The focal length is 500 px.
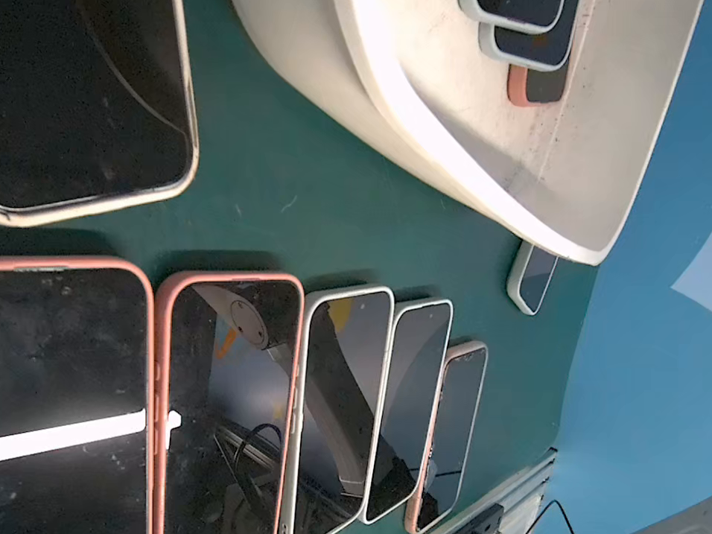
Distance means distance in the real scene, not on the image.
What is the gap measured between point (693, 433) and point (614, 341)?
0.145 meters

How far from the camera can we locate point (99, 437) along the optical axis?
0.543ft

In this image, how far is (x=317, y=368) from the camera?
0.258 metres

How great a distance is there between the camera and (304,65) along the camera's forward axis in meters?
0.176

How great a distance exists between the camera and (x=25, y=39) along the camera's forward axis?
137 millimetres

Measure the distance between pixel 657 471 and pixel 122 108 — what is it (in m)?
0.783

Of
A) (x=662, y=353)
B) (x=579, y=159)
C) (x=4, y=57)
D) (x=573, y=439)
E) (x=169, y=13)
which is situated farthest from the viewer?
(x=573, y=439)

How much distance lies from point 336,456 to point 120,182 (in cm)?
19.2

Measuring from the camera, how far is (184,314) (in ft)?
0.616

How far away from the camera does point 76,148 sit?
5.88 inches

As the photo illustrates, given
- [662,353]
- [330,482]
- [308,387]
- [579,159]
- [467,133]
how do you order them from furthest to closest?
[662,353], [579,159], [467,133], [330,482], [308,387]

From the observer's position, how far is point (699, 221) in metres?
0.677

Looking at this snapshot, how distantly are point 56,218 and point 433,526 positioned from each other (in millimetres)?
424

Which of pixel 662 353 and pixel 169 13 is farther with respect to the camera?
pixel 662 353

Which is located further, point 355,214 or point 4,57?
point 355,214

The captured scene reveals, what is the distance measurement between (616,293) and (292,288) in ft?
2.028

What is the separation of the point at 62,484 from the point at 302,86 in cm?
15.8

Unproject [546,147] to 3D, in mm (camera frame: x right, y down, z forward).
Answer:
(141, -78, 418)

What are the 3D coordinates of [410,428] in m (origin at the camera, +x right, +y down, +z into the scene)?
(0.039, 0.111, 0.351)

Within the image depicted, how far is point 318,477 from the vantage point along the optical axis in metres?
0.276

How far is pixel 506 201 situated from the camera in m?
0.222

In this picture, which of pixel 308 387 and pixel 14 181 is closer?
pixel 14 181

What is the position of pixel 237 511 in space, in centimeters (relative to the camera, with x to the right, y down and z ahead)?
(-5.8, 11.3, 22.6)
